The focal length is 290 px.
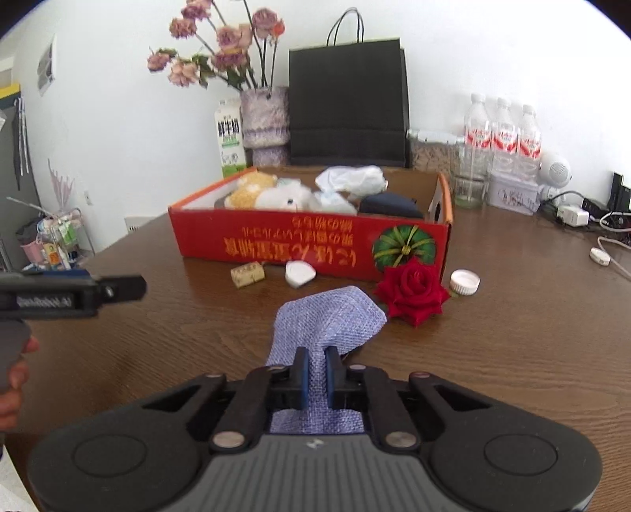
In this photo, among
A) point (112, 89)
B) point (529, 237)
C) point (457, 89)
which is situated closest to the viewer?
point (529, 237)

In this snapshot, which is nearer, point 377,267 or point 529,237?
point 377,267

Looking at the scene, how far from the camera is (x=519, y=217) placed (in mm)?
442

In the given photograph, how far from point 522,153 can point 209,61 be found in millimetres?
785

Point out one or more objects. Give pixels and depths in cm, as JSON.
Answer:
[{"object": "small tan block", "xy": [247, 274], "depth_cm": 30.1}, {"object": "white bottle cap", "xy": [465, 282], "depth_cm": 26.5}, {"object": "purple cloth", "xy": [329, 315], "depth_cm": 16.1}, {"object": "red cardboard box", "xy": [308, 246], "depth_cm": 29.3}, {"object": "table", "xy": [513, 355], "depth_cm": 19.2}, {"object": "yellow-and-white plush toy", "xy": [268, 191], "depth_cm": 37.4}]

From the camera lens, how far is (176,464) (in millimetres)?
44

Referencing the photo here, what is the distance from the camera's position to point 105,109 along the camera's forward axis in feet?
2.90

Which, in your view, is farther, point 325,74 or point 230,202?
point 325,74

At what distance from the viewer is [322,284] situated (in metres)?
0.30

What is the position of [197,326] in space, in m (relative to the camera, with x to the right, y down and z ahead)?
(-0.108, 0.039, 0.251)

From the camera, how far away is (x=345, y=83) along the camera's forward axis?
1.638ft

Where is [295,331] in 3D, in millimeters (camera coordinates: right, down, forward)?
(-12, 28, 172)

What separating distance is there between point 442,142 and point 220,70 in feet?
1.85

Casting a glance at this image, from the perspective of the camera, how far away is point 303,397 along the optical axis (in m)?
0.09

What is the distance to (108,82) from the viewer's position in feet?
2.62

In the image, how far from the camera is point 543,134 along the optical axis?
1.489 ft

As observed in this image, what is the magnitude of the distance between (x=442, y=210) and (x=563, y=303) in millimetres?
176

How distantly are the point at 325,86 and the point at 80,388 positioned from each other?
25.66 inches
